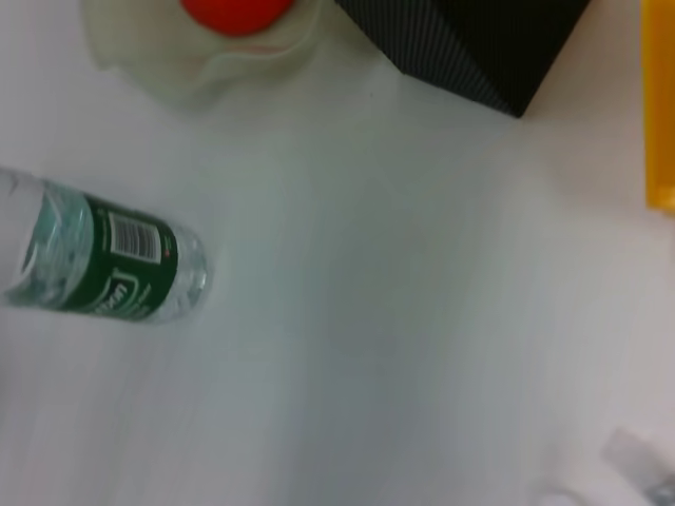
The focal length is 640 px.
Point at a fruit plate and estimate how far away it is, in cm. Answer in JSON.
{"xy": [201, 63], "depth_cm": 37.8}
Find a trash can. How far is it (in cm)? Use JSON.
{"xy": [658, 106], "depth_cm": 17.0}
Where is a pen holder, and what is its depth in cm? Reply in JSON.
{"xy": [475, 47], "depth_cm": 23.3}
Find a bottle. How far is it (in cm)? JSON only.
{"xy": [111, 264], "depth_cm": 30.0}
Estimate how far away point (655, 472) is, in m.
0.233
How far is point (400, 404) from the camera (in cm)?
28.8
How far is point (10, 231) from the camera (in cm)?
26.4
